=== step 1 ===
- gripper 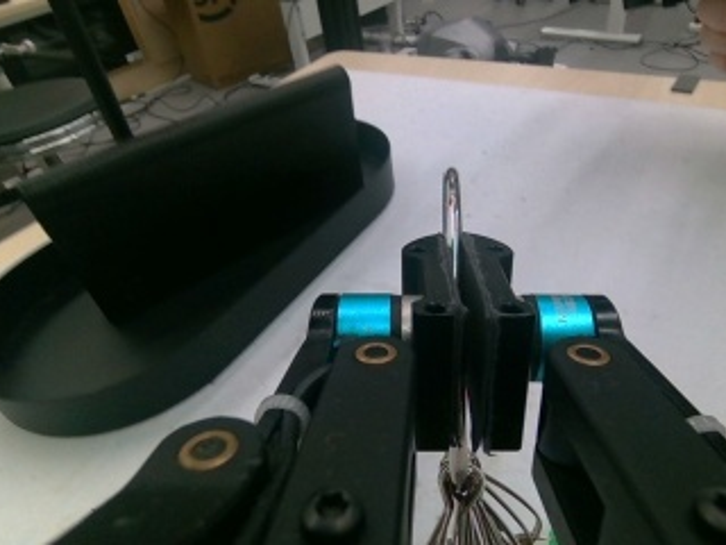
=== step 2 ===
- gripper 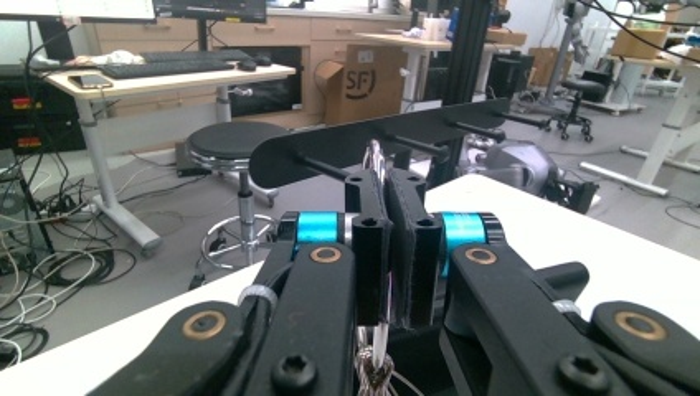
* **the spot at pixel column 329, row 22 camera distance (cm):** 254.1
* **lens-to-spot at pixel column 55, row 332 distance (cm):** 103.5
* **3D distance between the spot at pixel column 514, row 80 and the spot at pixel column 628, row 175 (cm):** 153.9
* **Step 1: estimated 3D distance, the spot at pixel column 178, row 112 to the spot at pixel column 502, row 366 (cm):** 253.3
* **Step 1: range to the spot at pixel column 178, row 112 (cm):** 234.0
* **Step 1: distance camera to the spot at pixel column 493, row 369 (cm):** 8.1
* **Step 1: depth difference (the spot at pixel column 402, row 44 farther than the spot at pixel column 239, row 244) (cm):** 207.4
